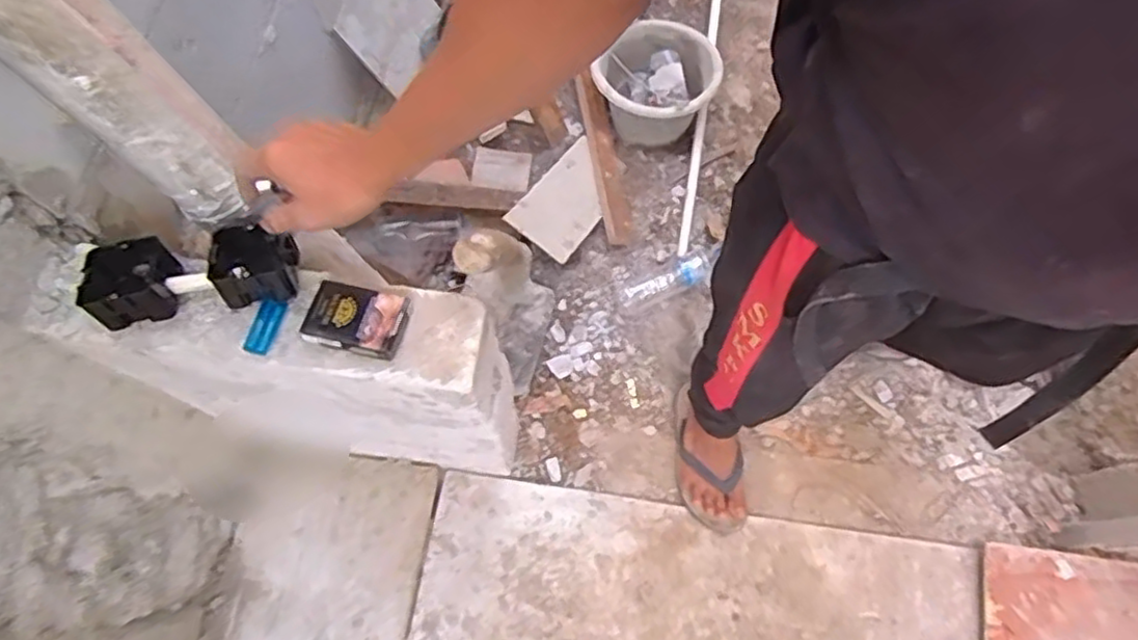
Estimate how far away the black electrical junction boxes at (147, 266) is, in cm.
69.1
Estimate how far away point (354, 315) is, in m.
0.677
